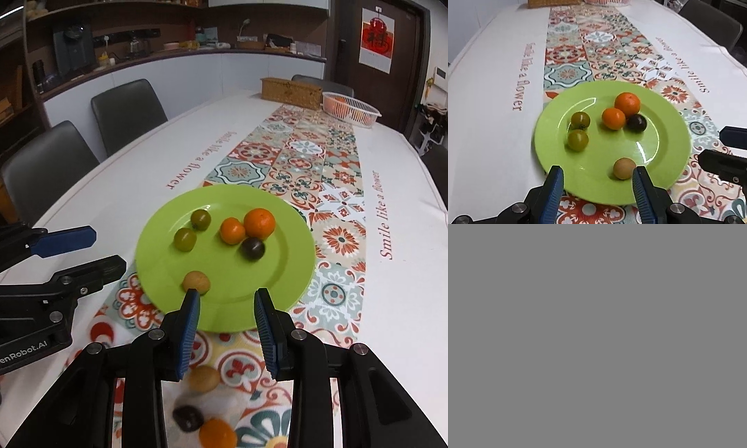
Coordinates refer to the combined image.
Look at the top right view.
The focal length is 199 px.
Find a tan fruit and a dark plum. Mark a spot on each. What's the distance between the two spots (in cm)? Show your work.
Tan fruit: at (624, 167), depth ≈ 22.5 cm
Dark plum: at (636, 122), depth ≈ 27.9 cm
Gap across the image ≈ 5.7 cm
Depth gap = 27.9 − 22.5 = 5.4 cm
Distance = √(gap across the image² + depth gap²) = √(5.7² + 5.4²) = 7.9 cm
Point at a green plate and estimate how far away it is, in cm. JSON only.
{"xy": [658, 169], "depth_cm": 23.8}
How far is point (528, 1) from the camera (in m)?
0.765
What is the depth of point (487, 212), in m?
0.200
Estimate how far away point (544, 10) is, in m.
0.751
